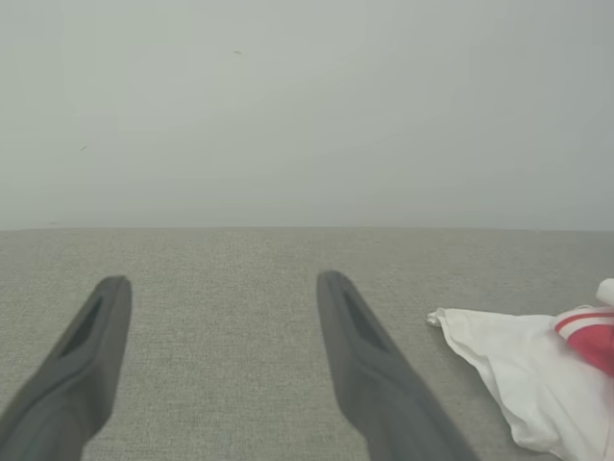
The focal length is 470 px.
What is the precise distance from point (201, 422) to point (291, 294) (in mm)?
137

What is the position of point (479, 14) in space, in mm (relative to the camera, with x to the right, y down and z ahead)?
(204, -256, 597)

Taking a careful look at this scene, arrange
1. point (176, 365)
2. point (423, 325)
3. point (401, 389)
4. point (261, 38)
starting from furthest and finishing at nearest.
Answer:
point (261, 38) → point (423, 325) → point (176, 365) → point (401, 389)

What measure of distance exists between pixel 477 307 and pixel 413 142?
335 mm

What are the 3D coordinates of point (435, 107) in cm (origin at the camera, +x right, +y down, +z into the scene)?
(16.2, -15.7, 63.6)

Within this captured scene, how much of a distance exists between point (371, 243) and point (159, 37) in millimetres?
358

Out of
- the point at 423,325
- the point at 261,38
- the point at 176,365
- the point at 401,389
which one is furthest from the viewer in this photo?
the point at 261,38

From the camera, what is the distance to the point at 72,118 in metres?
0.59

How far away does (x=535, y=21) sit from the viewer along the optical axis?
0.61m

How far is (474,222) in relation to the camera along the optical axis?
2.320 feet

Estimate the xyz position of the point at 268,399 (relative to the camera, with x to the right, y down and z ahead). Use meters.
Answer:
(-0.022, 0.097, 0.264)

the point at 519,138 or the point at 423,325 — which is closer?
the point at 423,325

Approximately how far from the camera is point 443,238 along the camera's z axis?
48.4 cm

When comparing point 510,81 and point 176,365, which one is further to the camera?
point 510,81

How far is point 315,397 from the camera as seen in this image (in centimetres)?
26.8

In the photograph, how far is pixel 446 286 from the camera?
1.275ft

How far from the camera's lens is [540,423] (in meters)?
0.25

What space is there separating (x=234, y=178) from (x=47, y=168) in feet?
0.85

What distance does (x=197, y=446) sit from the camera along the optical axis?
23.3 cm

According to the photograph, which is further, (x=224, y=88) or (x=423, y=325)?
(x=224, y=88)

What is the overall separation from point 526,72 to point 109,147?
0.54 metres

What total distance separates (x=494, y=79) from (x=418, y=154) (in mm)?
126

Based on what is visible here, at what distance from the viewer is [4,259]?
0.40 metres
